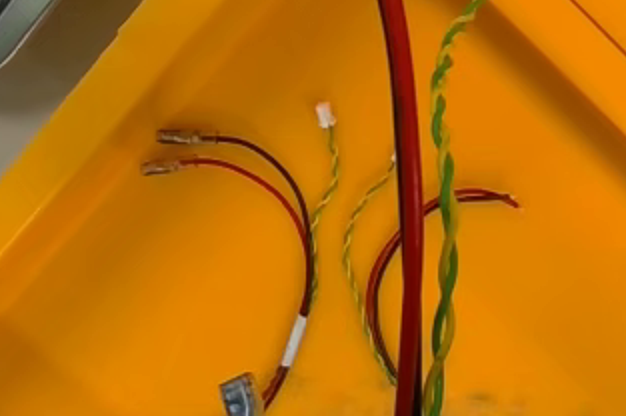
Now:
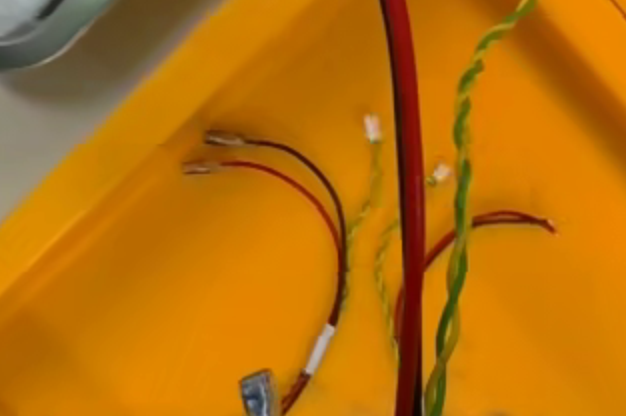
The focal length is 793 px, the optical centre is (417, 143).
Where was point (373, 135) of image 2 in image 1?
[325, 122]
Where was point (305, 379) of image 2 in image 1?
[282, 372]
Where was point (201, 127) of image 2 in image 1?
[154, 125]
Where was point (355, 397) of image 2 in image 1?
[334, 387]
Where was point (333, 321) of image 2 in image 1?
[304, 311]
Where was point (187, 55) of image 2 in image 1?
[115, 52]
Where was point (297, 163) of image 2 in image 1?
[255, 156]
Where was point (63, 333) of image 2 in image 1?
[41, 341]
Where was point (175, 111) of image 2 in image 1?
[109, 109]
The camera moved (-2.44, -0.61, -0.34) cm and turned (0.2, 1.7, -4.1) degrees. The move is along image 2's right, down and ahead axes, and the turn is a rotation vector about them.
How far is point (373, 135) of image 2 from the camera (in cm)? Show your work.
Same point in image 1: (325, 122)
Lens distortion: small
With the camera's turn undone = (325, 122) rotated by (-0.2, -1.7, 4.1) degrees = (303, 117)
Parallax in x = 303 - 373 = -70 px
Pixels from centre = 303 - 417 = -114 px
Depth = (focal length * move right - pixels from centre * move ahead) / parallax = (793 * (-2.44) - (-114) * (-0.34)) / (-70) = (-1934.92 - 38.76) / (-70) = -1973.68 / (-70) = 28.2 cm
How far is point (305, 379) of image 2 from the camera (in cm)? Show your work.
Same point in image 1: (282, 372)
Lens distortion: small
With the camera's turn undone = (282, 372) rotated by (-0.2, -1.7, 4.1) degrees = (241, 365)
Parallax in x = 241 - 305 = -64 px
Pixels from centre = 241 - 417 = -176 px
Depth = (focal length * move right - pixels from centre * move ahead) / parallax = (793 * (-2.44) - (-176) * (-0.34)) / (-64) = (-1934.92 - 59.84) / (-64) = -1994.76 / (-64) = 31.2 cm
